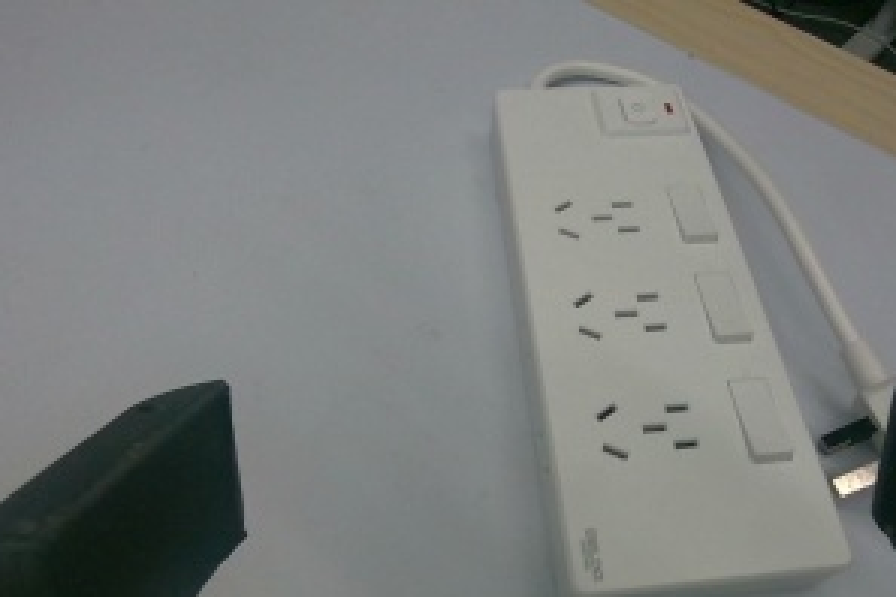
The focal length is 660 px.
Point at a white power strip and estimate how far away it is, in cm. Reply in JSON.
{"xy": [689, 486], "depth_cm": 20.0}
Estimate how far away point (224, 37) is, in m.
0.334
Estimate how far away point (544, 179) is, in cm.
26.1
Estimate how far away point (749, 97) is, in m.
0.327
